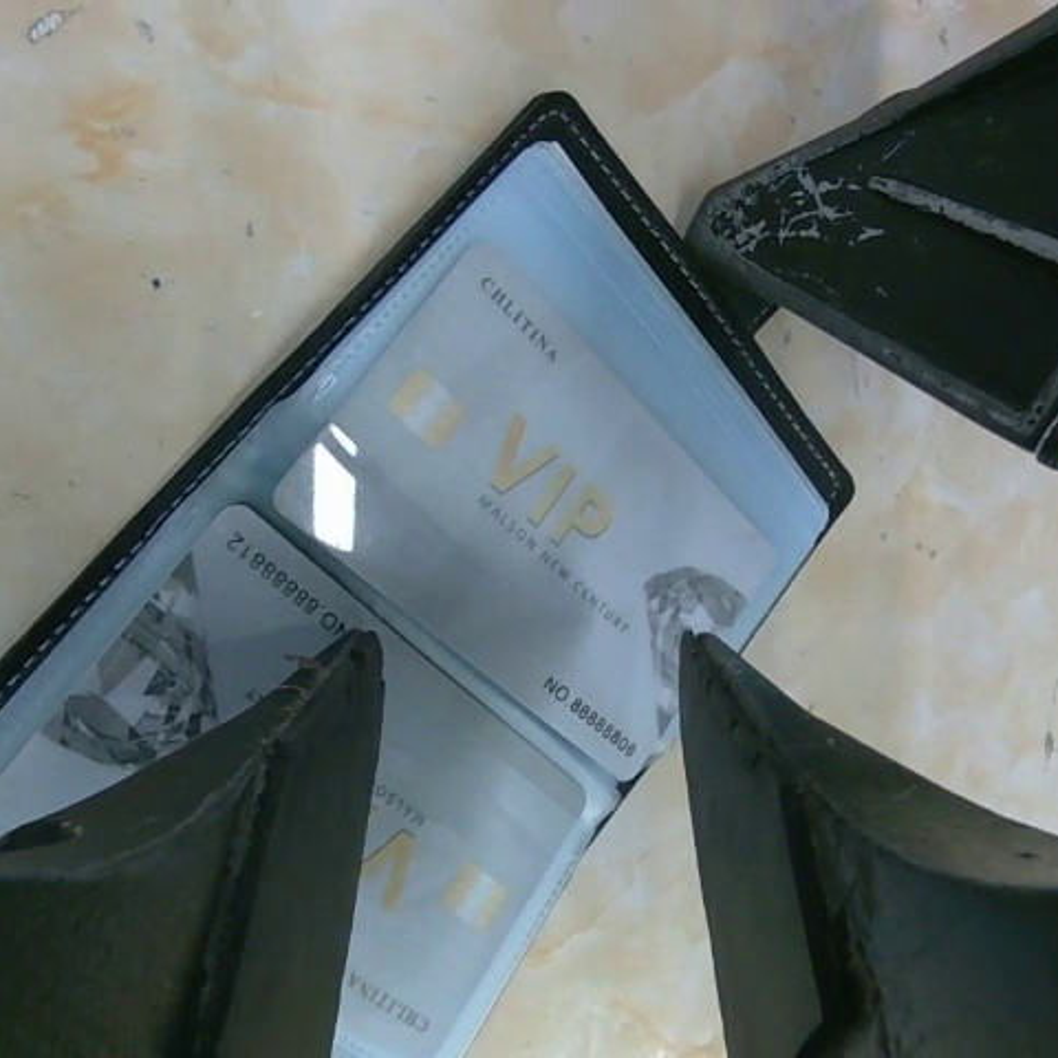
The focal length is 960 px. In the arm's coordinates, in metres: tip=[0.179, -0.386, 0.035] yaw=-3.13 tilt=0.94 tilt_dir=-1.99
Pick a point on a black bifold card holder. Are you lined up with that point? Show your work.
Black bifold card holder: pixel (519, 483)
Spot straight below the gripper: (488, 641)
Offset right in the image ≈ 0.005 m
Offset up in the image ≈ 0.027 m
Image right, in the arm's axes = (cos(yaw), sin(yaw)) = (cos(-3.13), sin(-3.13)) = (-1.000, -0.012)
Image up, in the arm's axes = (-sin(yaw), cos(yaw)) = (0.012, -1.000)
Move = offset right × image right + offset up × image up = 0.005 × (-1.000, -0.012) + 0.027 × (0.012, -1.000) = (-0.005, -0.027) m
New position = tip + move = (0.179, -0.386) + (-0.005, -0.027) = (0.174, -0.413) m
Distance to move = √((-0.005)² + (-0.027)²) = 0.027 m
Lined up (within 0.02 m)? 0.027 ≥ 0.02, so no
